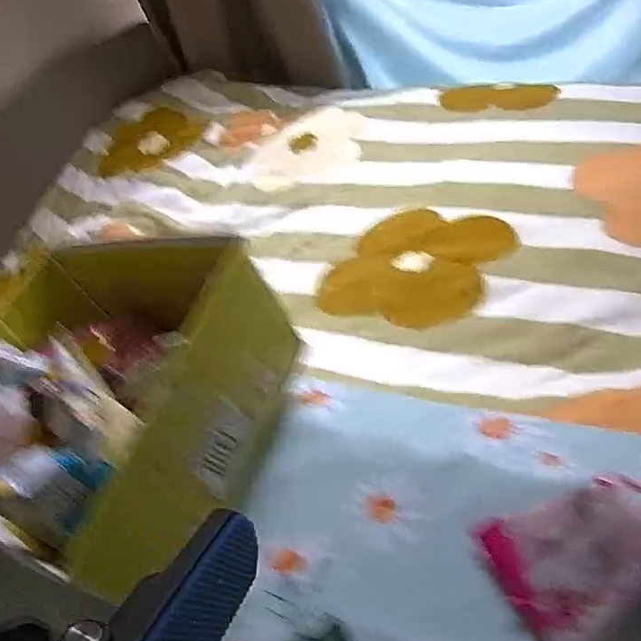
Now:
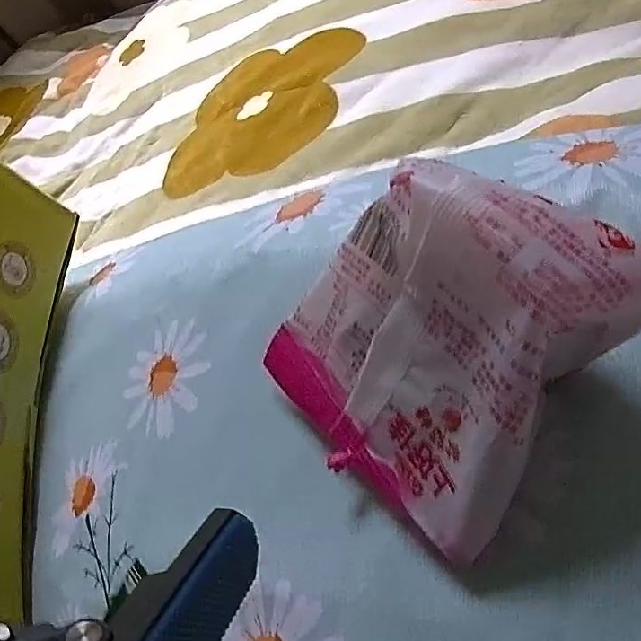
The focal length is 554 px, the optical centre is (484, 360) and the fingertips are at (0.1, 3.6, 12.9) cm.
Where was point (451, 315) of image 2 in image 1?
[608, 554]
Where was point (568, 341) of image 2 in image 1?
out of view
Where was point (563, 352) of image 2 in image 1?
out of view
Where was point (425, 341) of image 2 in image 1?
[590, 561]
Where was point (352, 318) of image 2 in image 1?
[550, 535]
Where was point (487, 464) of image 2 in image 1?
[604, 625]
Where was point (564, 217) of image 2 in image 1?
out of view
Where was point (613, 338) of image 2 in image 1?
out of view
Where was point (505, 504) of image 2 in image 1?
out of view
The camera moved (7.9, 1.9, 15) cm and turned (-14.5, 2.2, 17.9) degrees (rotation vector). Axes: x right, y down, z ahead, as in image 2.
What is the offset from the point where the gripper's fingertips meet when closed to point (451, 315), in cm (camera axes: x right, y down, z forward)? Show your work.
In image 1: (608, 554)
Lens distortion: too large to triangulate
Depth ≈ 13.3 cm
Right of the camera = (x - centre x) · depth / focal length = (451 - 484) · 13.3 / 554 = -0.8 cm
Down from the camera = (y - centre y) · depth / focal length = (315 - 360) · 13.3 / 554 = -1.1 cm
From the fingertips = (right, down, depth) - fingertips = (-0.8, -1.1, 13.3) - (0.1, 3.6, 12.9) = (-0.9, -4.7, 0.4) cm
Is that point where the fingertips would close? no
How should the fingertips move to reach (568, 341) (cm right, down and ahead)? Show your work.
In image 1: out of view, so can't triangulate
Depth ≈ 12.5 cm
Right of the camera = (x - centre x) · depth / focal length = (568 - 484) · 12.5 / 554 = 1.9 cm
Down from the camera = (y - centre y) · depth / focal length = (341 - 360) · 12.5 / 554 = -0.4 cm
From the fingertips = (right, down, depth) - fingertips = (1.9, -0.4, 12.5) - (0.1, 3.6, 12.9) = (1.8, -4.0, -0.4) cm
Is that point where the fingertips would close? no
